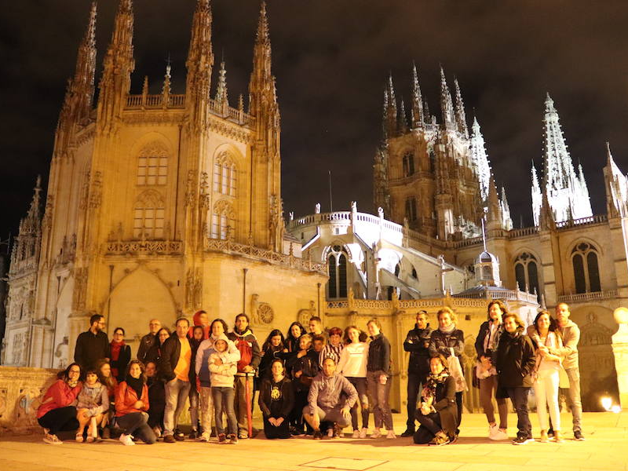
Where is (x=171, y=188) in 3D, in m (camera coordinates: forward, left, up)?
(24.43, 6.20, 2.07)

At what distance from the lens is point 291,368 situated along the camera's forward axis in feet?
32.3

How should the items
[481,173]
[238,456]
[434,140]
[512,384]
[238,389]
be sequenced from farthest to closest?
[481,173], [434,140], [238,389], [512,384], [238,456]

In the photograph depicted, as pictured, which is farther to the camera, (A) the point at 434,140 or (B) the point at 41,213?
(A) the point at 434,140

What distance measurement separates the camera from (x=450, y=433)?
26.6 feet

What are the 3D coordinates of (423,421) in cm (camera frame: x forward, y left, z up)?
(808, -157, -268)

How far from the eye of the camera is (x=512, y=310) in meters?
33.2

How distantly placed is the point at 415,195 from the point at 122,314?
129ft

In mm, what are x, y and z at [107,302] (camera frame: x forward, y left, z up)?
(21897, 8046, -2621)

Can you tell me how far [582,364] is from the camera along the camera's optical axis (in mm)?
33236

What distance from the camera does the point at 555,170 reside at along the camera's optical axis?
6959cm

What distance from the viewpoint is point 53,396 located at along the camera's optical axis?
878 cm

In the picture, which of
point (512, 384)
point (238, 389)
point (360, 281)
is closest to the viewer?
point (512, 384)

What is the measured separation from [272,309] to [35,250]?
1353 cm

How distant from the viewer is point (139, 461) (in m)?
6.34

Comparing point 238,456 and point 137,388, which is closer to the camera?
point 238,456

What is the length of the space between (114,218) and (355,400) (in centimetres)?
1748

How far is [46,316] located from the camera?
2478 cm

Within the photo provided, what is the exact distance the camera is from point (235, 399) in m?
9.83

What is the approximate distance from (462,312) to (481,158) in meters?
49.5

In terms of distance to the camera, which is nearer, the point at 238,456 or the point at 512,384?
the point at 238,456

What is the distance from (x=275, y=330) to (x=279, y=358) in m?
0.54

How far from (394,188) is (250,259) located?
3681 cm
